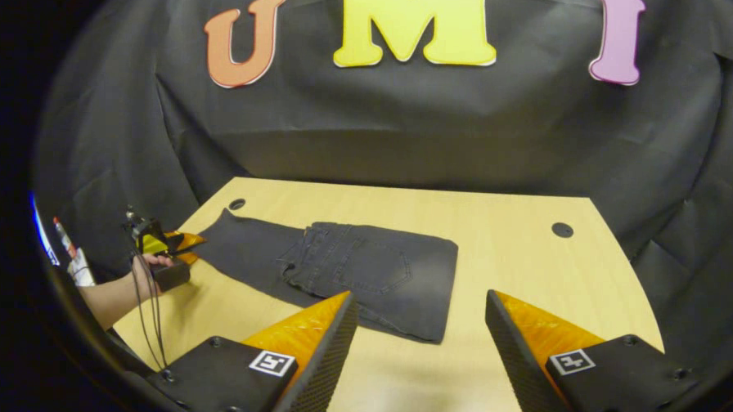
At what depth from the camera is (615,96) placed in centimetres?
33.9

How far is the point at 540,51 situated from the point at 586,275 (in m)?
0.534

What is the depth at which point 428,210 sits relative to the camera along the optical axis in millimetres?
610

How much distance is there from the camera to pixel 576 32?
287 mm

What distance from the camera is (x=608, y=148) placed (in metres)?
0.433

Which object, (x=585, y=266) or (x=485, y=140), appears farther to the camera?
(x=485, y=140)

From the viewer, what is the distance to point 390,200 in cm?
66.3

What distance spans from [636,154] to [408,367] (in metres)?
0.778

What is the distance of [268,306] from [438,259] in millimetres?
324

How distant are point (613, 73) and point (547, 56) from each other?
18.0 cm

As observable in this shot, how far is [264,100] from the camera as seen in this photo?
0.621 meters

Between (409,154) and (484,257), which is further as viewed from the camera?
(409,154)

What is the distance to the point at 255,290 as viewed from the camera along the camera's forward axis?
0.447 meters

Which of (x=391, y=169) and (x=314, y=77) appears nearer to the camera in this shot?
(x=314, y=77)

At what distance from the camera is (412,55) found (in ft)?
1.482

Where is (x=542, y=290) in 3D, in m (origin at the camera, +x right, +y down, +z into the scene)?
(0.298, 0.178, 0.361)

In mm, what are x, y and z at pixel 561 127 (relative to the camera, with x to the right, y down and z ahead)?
(439, -205, 451)

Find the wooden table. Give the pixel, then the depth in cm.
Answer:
(518, 274), 40.6 cm
